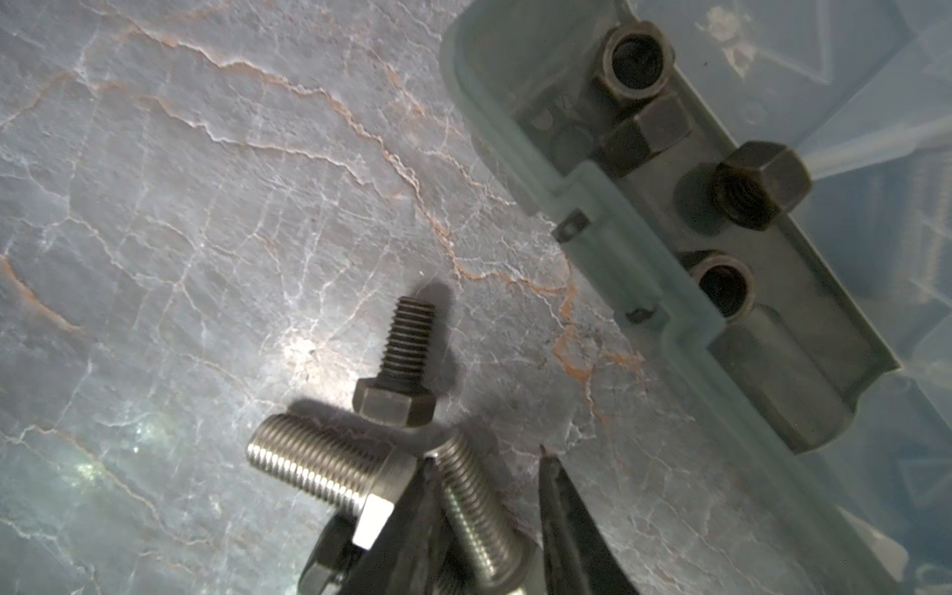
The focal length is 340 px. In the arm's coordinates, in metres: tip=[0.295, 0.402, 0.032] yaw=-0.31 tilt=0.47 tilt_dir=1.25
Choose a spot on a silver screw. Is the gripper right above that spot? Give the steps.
Silver screw: at (477, 515)
Spot straight below the gripper: (485, 460)
Gap right in the image ≈ -0.002 m
Gap up in the image ≈ -0.012 m
Image right, in the arm's axes = (cos(yaw), sin(yaw)) = (cos(-0.31), sin(-0.31)) = (0.952, -0.305)
Image up, in the arm's axes = (-sin(yaw), cos(yaw)) = (0.305, 0.952)
Move = gap right · image right + gap up · image up = -0.002 · (0.952, -0.305) + (-0.012) · (0.305, 0.952) = (-0.006, -0.011) m
Target = tip + move = (0.295, 0.402) + (-0.006, -0.011) = (0.289, 0.391) m
Distance to move = √((-0.006)² + (-0.011)²) = 0.013 m
Lined up (within 0.02 m)? 0.013 < 0.02, so yes
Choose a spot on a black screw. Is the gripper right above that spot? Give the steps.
Black screw: at (325, 559)
Spot straight below the gripper: (485, 460)
Gap right in the image ≈ -0.048 m
Gap up in the image ≈ -0.025 m
Image right, in the arm's axes = (cos(yaw), sin(yaw)) = (cos(-0.31), sin(-0.31)) = (0.952, -0.305)
Image up, in the arm's axes = (-sin(yaw), cos(yaw)) = (0.305, 0.952)
Move = gap right · image right + gap up · image up = -0.048 · (0.952, -0.305) + (-0.025) · (0.305, 0.952) = (-0.053, -0.009) m
Target = tip + move = (0.295, 0.402) + (-0.053, -0.009) = (0.242, 0.393) m
Distance to move = √((-0.053)² + (-0.009)²) = 0.054 m
Lined up (within 0.02 m)? 0.054 ≥ 0.02, so no
